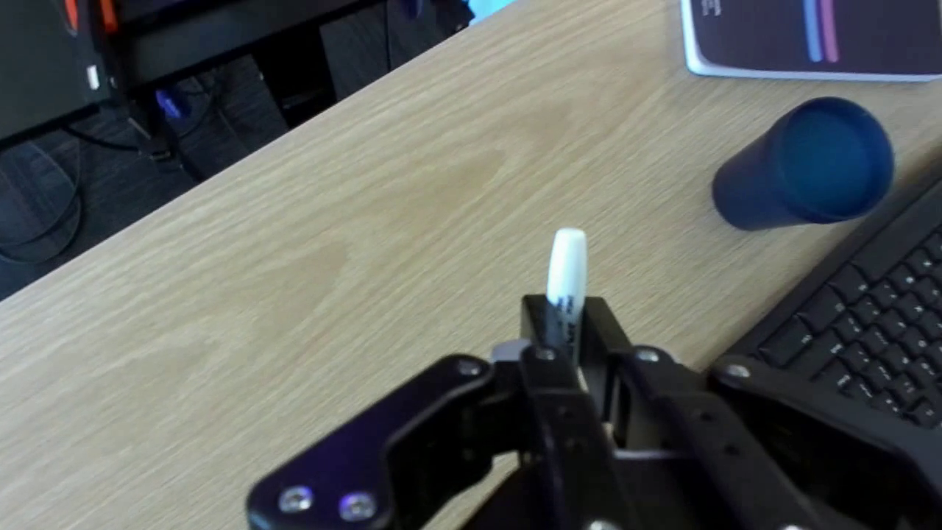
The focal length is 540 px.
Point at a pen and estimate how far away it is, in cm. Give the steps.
Pixel: (567, 256)
Edge pixels: (546, 292), (584, 297)
Size in the image = √((584 - 546)² + (297 - 292)²) = 38 px
Physical size ≈ 1.2 cm
Depth = focal length · physical size / size in the image = 540 · 1.2 / 38 = 17.1 cm
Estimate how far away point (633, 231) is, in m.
0.39
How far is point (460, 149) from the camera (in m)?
0.38
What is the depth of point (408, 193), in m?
0.37
